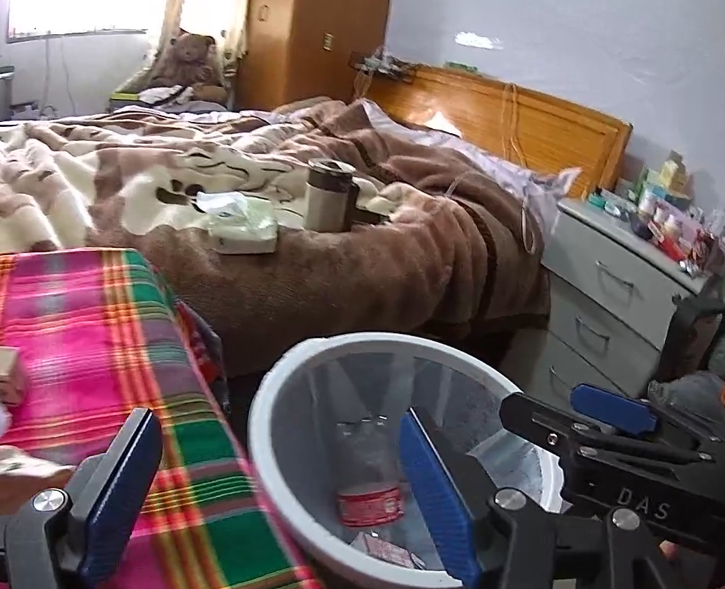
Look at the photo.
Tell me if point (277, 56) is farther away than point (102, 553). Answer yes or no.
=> yes
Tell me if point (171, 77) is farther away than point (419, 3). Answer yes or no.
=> yes
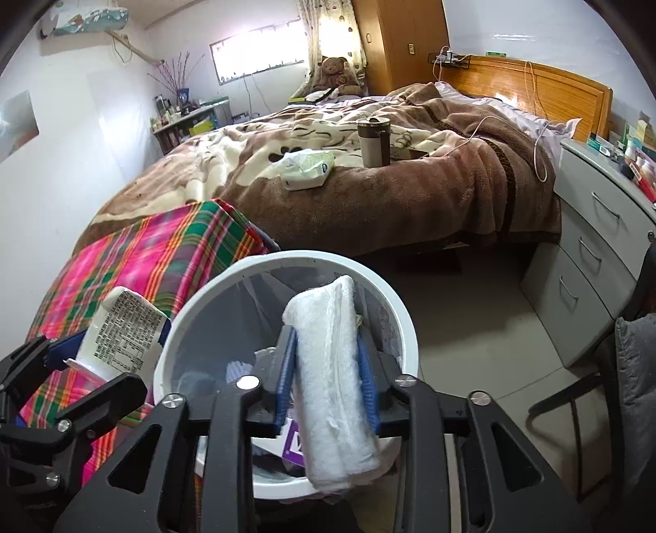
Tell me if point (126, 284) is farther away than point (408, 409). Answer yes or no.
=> yes
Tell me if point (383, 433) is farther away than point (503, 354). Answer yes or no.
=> no
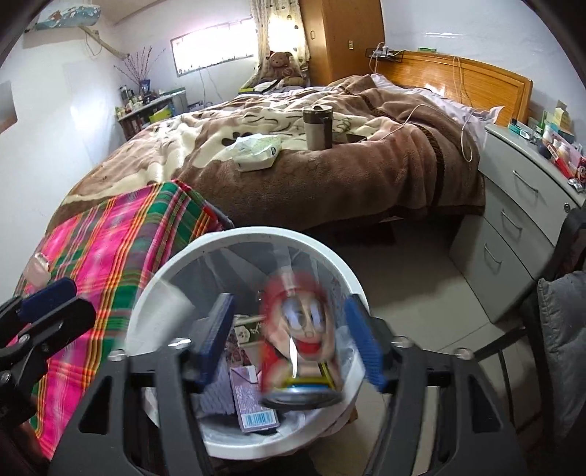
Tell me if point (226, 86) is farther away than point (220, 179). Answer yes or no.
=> yes
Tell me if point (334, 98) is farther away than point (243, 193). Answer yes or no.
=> yes
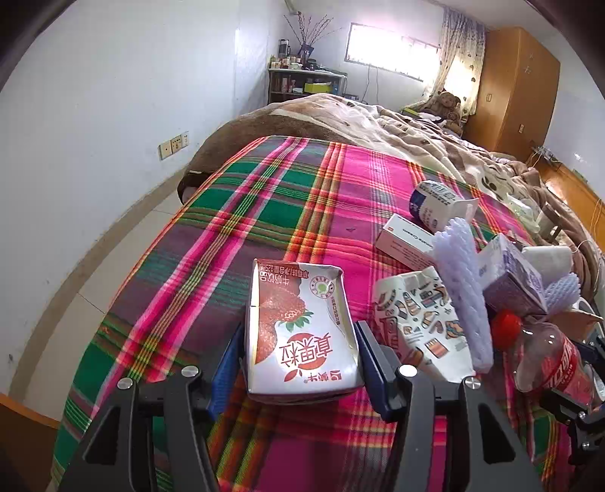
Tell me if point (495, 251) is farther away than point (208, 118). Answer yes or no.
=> no
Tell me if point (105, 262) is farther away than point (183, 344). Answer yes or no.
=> yes
